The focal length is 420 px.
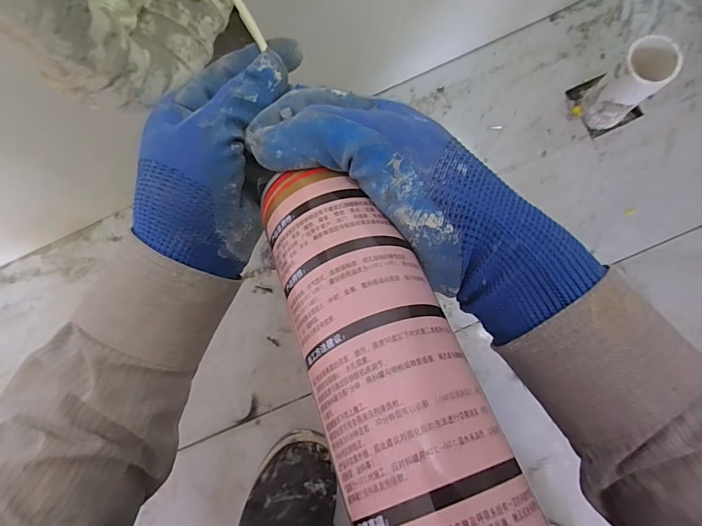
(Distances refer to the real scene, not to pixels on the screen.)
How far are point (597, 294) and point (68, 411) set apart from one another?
0.259 m

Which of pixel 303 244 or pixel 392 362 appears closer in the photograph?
pixel 392 362

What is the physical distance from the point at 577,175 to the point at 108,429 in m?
0.552

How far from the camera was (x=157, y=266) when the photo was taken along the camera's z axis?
0.215m

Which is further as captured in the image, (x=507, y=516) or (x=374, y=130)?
(x=374, y=130)

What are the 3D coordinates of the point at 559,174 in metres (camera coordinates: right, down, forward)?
(0.263, -0.112, 0.534)

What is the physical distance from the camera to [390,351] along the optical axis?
151 mm

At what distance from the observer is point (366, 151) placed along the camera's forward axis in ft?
0.581

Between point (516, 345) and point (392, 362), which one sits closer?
point (392, 362)

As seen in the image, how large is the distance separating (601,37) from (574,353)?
0.551 metres

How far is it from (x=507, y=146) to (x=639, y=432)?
1.451ft

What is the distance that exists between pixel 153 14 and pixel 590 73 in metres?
0.517

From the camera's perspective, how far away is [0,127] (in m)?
0.569

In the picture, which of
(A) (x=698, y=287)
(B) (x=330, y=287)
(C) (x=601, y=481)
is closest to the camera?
(B) (x=330, y=287)

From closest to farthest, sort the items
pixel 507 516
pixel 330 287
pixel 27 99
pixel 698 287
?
pixel 507 516 < pixel 330 287 < pixel 698 287 < pixel 27 99

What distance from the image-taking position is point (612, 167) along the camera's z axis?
53.2cm

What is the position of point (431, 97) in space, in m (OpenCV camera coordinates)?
(0.106, -0.220, 0.564)

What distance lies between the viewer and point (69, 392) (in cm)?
21.8

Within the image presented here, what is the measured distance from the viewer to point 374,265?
0.170 meters

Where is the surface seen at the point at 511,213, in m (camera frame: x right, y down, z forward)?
(0.068, -0.021, 0.181)

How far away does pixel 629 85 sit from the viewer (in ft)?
1.494

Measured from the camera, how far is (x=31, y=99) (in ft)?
1.866

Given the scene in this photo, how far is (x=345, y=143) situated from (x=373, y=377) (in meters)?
0.096
